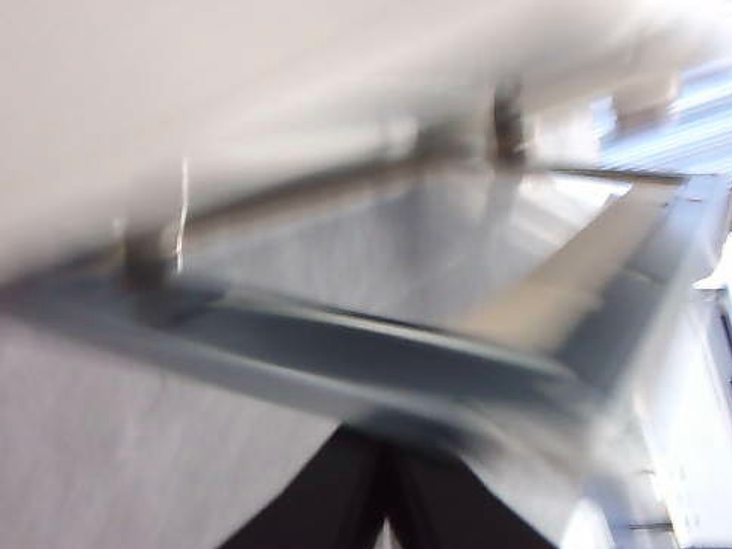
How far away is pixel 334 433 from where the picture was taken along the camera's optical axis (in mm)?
106

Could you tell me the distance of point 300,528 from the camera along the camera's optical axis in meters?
0.08

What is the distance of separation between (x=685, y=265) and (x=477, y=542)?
14.1 cm

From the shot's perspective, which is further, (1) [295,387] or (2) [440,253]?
(2) [440,253]

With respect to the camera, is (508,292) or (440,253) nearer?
(508,292)

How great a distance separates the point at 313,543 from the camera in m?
0.08

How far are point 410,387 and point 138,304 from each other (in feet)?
0.36

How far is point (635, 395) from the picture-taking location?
11.7cm

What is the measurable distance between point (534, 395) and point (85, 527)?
19.0cm

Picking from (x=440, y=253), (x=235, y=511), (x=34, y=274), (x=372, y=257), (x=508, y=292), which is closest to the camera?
(x=508, y=292)

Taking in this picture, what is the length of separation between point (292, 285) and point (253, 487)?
0.10 m

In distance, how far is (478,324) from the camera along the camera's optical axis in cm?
13.1

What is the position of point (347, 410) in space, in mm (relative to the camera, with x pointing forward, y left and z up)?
(108, 3, -21)

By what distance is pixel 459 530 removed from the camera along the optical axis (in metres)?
0.08

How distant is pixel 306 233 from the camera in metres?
0.36

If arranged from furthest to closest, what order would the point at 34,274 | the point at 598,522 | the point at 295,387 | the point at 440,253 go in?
the point at 598,522
the point at 440,253
the point at 34,274
the point at 295,387

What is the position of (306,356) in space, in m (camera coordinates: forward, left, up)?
(0.117, 0.010, -0.014)

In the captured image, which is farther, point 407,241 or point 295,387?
point 407,241

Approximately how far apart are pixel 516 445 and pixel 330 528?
0.03 meters

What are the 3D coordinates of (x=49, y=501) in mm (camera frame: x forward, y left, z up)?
(227, 101, -72)

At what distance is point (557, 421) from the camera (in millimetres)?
95

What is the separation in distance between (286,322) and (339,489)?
0.145ft

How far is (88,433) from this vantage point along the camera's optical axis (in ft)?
0.80
